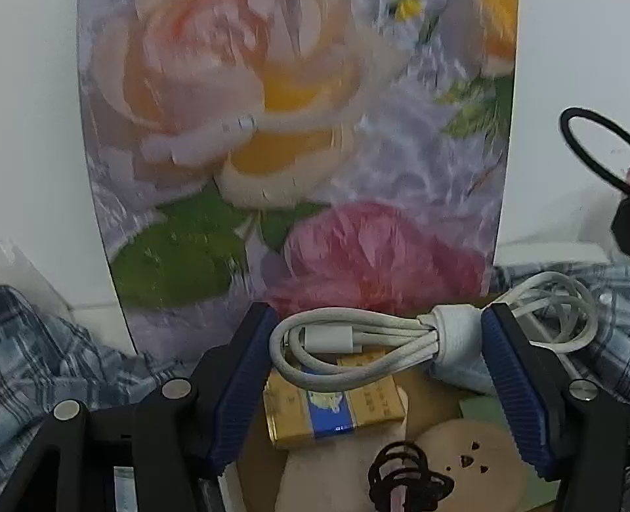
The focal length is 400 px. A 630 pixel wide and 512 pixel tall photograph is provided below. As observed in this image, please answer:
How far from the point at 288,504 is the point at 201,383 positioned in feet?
0.56

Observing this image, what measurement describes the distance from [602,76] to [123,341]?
1.726 ft

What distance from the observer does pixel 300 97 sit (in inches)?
8.92

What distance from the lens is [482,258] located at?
0.993 ft

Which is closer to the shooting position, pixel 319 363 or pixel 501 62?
pixel 319 363

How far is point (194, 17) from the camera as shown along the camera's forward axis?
19.5 cm

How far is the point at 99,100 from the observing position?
8.15 inches

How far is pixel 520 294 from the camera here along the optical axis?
0.13 m

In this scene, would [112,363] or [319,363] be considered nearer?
[319,363]

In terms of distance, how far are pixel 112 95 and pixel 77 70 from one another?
4.6cm

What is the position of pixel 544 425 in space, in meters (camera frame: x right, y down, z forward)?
(0.044, 0.036, 0.067)

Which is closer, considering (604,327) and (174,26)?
(174,26)

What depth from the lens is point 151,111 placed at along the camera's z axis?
0.22m

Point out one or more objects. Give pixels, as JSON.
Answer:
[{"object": "coiled white cable", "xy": [380, 335]}]

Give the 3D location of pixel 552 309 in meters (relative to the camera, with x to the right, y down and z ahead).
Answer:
(0.090, 0.023, 0.135)

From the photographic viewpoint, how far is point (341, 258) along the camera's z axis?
28.1 centimetres

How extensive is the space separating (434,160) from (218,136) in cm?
14.2

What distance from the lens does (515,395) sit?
8.3 centimetres
